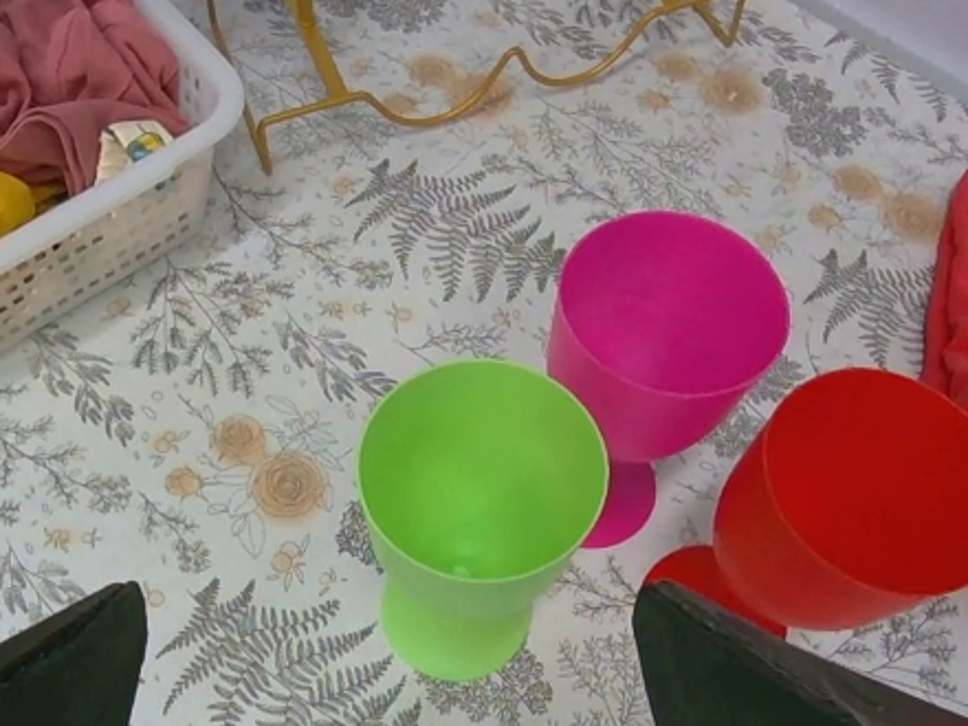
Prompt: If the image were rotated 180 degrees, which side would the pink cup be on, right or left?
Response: left

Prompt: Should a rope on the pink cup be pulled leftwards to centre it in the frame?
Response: yes

